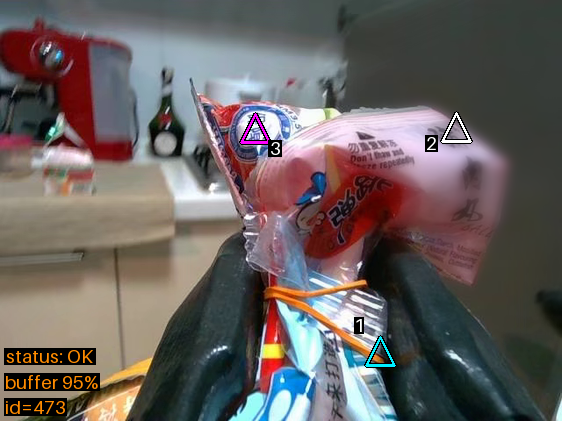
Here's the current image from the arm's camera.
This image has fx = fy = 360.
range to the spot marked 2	0.078 meters
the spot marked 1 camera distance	0.064 meters
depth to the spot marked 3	0.079 meters
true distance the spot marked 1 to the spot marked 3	0.052 meters
